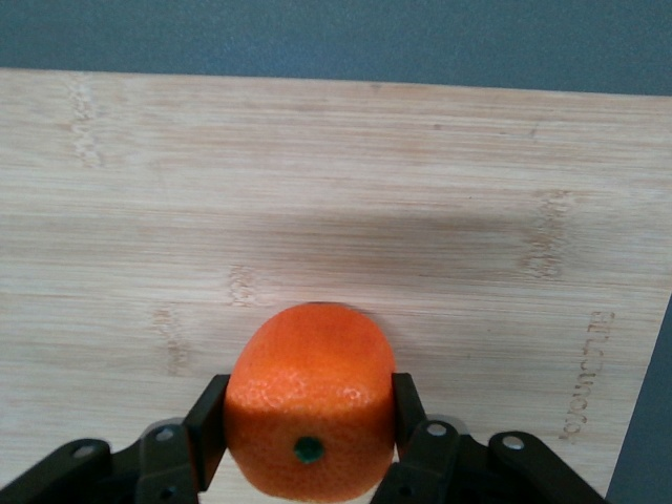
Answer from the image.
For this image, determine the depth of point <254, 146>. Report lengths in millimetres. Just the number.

155

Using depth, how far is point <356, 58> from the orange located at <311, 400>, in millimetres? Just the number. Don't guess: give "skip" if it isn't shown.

124

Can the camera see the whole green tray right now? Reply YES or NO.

NO

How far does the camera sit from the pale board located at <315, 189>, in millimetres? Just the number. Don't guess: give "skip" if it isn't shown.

159

